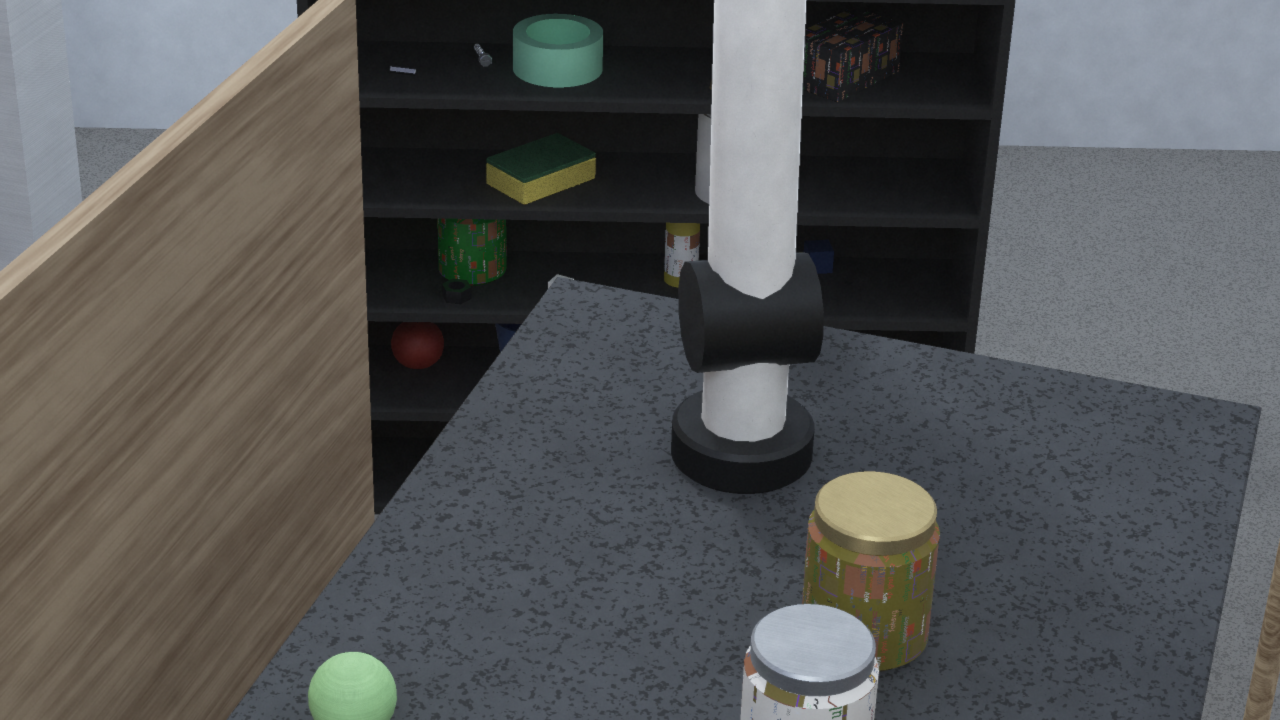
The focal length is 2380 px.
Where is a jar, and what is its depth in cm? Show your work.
Pixel: (875, 559)
Edge pixels: (805, 563), (934, 577)
Size in pixels = √((934 - 805)² + (577 - 563)²) = 130 px
True size ≈ 8.5 cm
Depth = focal length · true size / size in pixels = 2380 · 8.5 / 130 = 155.6 cm
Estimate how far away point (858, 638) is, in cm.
145.4
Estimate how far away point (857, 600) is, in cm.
157.6
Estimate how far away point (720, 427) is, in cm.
179.0
